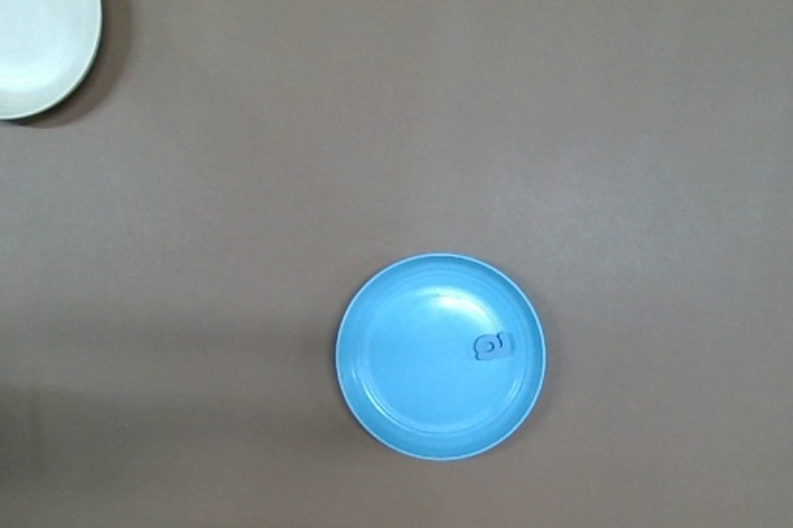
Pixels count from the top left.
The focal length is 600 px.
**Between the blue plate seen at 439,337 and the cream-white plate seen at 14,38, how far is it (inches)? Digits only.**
19.2

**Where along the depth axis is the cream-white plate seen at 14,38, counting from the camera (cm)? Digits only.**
56.0

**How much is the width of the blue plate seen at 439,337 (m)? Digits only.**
0.196

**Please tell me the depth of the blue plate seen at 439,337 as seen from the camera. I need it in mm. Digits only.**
581

